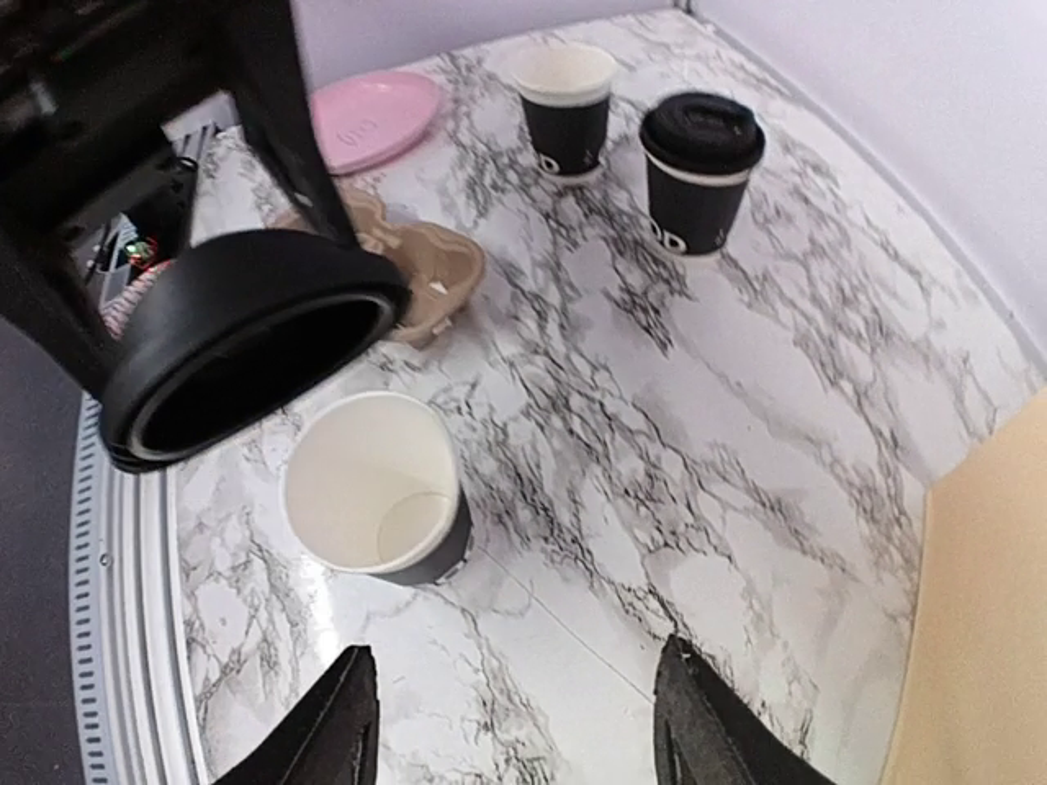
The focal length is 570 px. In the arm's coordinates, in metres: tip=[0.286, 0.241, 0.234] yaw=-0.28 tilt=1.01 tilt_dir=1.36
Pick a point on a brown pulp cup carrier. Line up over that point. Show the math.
Brown pulp cup carrier: pixel (437, 260)
Going straight down, the gripper lands at: (555, 691)
Gap right in the picture ≈ -0.075 m
Gap up in the picture ≈ 0.301 m
Picture right, in the arm's axes = (cos(yaw), sin(yaw)) = (cos(-0.28), sin(-0.28)) = (0.961, -0.276)
Picture up, in the arm's axes = (-sin(yaw), cos(yaw)) = (0.276, 0.961)
Move = gap right × picture right + gap up × picture up = -0.075 × (0.961, -0.276) + 0.301 × (0.276, 0.961) = (0.011, 0.310) m
New position = tip + move = (0.286, 0.241) + (0.011, 0.310) = (0.297, 0.551) m
Distance to move = √(0.011² + 0.310²) = 0.310 m
Lined up before the move (within 0.02 m)? 0.310 ≥ 0.02, so no
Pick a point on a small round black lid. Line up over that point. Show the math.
Small round black lid: pixel (696, 131)
Going straight down, the gripper lands at: (555, 691)
Gap right in the picture ≈ 0.115 m
Gap up in the picture ≈ 0.311 m
Picture right, in the arm's axes = (cos(yaw), sin(yaw)) = (cos(-0.28), sin(-0.28)) = (0.961, -0.276)
Picture up, in the arm's axes = (-sin(yaw), cos(yaw)) = (0.276, 0.961)
Move = gap right × picture right + gap up × picture up = 0.115 × (0.961, -0.276) + 0.311 × (0.276, 0.961) = (0.196, 0.267) m
New position = tip + move = (0.286, 0.241) + (0.196, 0.267) = (0.482, 0.508) m
Distance to move = √(0.196² + 0.267²) = 0.331 m
Lined up before the move (within 0.02 m)? 0.331 ≥ 0.02, so no
